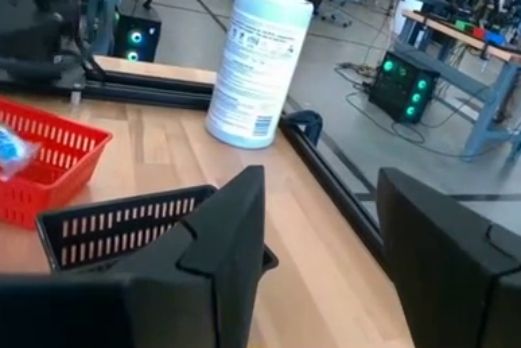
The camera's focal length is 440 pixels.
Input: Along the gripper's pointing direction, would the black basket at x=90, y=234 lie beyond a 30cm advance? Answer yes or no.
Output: no
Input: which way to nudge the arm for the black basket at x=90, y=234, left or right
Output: left
